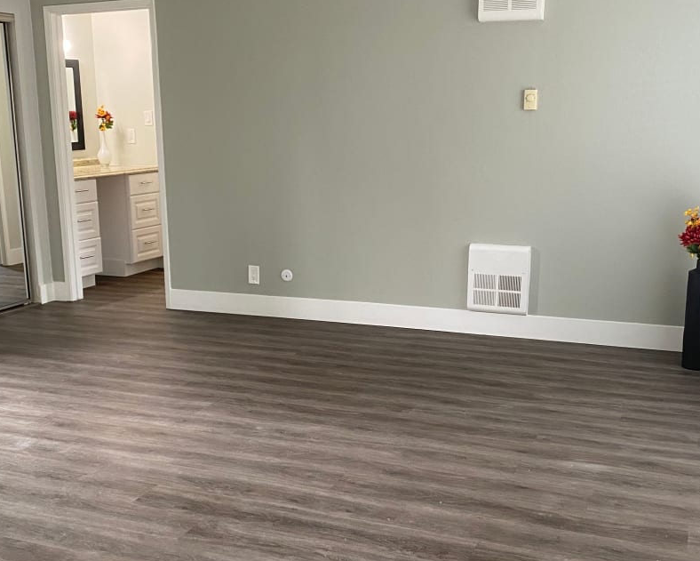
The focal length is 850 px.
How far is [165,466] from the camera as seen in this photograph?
338 centimetres

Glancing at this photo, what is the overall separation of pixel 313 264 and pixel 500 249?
1.30 m

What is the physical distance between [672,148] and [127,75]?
5.01m

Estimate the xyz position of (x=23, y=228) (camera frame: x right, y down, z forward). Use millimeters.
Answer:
(-2442, -392, 6298)

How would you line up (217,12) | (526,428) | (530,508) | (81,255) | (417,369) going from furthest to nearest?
(81,255), (217,12), (417,369), (526,428), (530,508)

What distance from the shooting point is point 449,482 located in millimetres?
3229

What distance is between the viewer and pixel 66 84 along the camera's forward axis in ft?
21.5

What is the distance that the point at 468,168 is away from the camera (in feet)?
17.4

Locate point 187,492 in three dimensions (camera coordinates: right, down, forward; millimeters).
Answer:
(-607, 794, 3128)

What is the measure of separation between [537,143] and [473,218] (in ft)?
1.95

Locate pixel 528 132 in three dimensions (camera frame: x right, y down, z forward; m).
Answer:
(1.07, -0.89, 5.15)

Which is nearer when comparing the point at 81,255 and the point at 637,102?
the point at 637,102

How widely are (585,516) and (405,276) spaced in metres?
2.79

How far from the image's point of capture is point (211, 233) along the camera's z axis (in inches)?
237

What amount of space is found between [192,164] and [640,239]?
3040mm

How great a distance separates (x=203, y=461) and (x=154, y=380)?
1.19 metres

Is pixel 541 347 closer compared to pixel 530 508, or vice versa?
pixel 530 508

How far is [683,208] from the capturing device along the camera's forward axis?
4920mm

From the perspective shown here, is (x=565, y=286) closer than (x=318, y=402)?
No

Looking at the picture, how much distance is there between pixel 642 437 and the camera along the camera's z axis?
3690 mm

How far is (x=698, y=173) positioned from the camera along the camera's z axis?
16.0 ft

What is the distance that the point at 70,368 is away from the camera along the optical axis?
15.5ft

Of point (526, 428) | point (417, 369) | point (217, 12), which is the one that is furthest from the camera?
point (217, 12)
